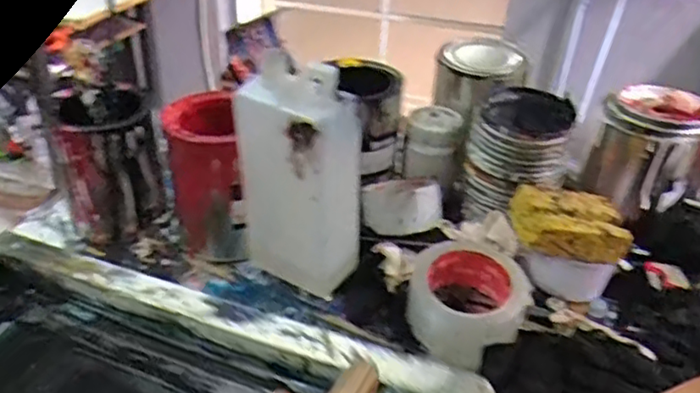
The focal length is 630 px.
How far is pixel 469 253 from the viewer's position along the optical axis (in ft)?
1.92

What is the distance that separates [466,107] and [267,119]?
0.906 feet

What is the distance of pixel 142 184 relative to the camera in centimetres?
67.2

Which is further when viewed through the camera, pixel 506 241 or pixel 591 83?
pixel 591 83

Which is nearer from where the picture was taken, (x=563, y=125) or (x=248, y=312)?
(x=248, y=312)

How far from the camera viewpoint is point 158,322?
21.31 inches

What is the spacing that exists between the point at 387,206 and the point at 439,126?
11.7 cm

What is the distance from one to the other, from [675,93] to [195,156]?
484 mm

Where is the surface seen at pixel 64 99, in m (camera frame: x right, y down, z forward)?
(-0.303, -0.103, 0.672)

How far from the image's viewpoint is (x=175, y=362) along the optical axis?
50.4 cm

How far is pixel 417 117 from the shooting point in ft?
2.37

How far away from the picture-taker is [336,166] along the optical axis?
1.805 feet

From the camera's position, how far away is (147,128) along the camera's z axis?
64.7cm

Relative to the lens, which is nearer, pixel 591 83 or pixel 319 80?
pixel 319 80

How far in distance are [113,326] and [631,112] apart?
21.53 inches

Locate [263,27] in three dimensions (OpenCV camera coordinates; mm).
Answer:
(-100, -195, 731)

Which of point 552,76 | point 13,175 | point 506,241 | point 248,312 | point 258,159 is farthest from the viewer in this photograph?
point 552,76

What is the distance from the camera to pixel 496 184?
669 millimetres

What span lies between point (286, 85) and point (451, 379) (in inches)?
10.42

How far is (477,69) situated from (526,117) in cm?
11.4

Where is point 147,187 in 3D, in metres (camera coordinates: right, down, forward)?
(-0.217, -0.010, 0.678)

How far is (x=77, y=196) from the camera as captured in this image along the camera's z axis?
660 mm

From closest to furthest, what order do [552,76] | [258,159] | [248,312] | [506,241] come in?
[248,312] < [258,159] < [506,241] < [552,76]
